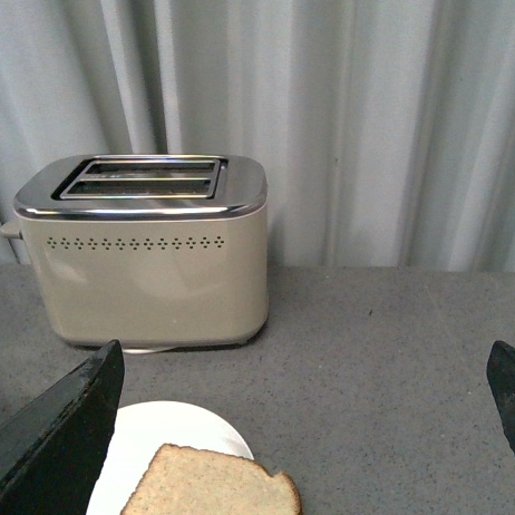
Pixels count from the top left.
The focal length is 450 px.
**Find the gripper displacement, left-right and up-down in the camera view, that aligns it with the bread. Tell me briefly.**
Slide 6.7 centimeters to the left and 26.2 centimeters down.

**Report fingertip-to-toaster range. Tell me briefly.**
The gap is 34.2 centimeters.

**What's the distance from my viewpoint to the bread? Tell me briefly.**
Estimated at 35.0 centimeters.

